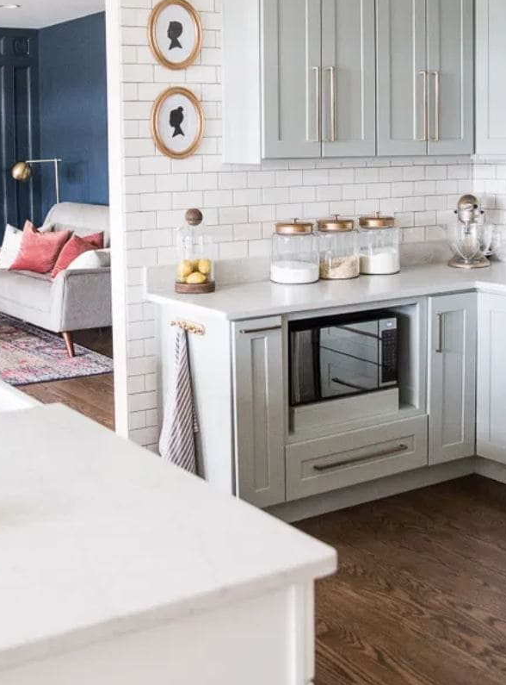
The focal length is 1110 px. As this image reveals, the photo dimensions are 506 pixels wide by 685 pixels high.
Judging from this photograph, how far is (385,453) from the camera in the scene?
4.66 m

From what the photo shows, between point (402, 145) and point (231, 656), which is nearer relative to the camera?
point (231, 656)

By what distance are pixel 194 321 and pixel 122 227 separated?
1.70 ft

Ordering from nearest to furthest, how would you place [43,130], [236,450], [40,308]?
[236,450], [40,308], [43,130]

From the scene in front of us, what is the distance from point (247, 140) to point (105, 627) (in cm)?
326

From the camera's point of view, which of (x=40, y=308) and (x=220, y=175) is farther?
(x=40, y=308)

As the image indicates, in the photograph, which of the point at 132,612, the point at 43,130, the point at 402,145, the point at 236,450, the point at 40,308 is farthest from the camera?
the point at 43,130

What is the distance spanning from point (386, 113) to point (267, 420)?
155 cm

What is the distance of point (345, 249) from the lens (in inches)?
196

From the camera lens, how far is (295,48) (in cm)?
452

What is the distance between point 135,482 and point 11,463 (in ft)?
0.95

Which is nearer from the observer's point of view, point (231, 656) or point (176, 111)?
point (231, 656)

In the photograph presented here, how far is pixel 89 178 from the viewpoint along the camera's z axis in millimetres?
9934

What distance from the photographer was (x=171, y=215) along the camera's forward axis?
15.0 ft

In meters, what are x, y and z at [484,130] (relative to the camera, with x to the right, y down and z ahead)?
(1.08, -0.99, 5.18)

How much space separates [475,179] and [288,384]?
1.88 metres

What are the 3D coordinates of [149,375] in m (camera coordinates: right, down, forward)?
(-0.43, 0.14, 4.61)

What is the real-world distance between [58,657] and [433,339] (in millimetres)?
3353

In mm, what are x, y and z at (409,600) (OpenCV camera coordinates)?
(518, 855, 3735)

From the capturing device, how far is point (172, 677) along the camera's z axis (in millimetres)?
1663

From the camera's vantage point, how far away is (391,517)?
15.0 ft

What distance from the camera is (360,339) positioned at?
14.9ft

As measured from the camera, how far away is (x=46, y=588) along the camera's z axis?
1.62 m
